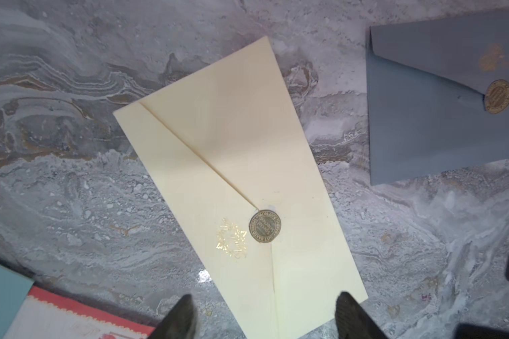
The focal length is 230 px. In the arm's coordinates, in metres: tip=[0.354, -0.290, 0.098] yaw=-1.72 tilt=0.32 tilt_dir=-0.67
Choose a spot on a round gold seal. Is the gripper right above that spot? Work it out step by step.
Round gold seal: at (266, 220)
Going straight down, the gripper lands at: (249, 224)
Gap right in the picture: about 0.014 m
Gap up in the picture: about 0.002 m
Picture right, in the arm's axes = (cos(yaw), sin(yaw)) = (cos(-1.72), sin(-1.72)) = (-0.149, -0.989)
Picture up, in the arm's axes = (-sin(yaw), cos(yaw)) = (0.989, -0.149)
Move = gap right * picture right + gap up * picture up = 0.014 * (-0.149, -0.989) + 0.002 * (0.989, -0.149) = (0.000, -0.014) m
Target = tip + move = (0.354, -0.290) + (0.000, -0.014) = (0.354, -0.304) m
Length of the move = sqrt(0.000^2 + (-0.014)^2) = 0.014 m
Lined up (within 0.02 m)? 0.014 < 0.02, so yes
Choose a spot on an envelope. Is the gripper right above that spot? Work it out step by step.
Envelope: at (214, 132)
Going straight down, the gripper lands at: (249, 224)
Gap right in the picture: about -0.023 m
Gap up in the picture: about 0.065 m
Picture right, in the arm's axes = (cos(yaw), sin(yaw)) = (cos(-1.72), sin(-1.72)) = (-0.149, -0.989)
Picture up, in the arm's axes = (-sin(yaw), cos(yaw)) = (0.989, -0.149)
Move = gap right * picture right + gap up * picture up = -0.023 * (-0.149, -0.989) + 0.065 * (0.989, -0.149) = (0.068, 0.013) m
Target = tip + move = (0.354, -0.290) + (0.068, 0.013) = (0.422, -0.277) m
Length of the move = sqrt(0.068^2 + 0.013^2) = 0.069 m
Lined up (within 0.02 m)? 0.069 >= 0.02, so no
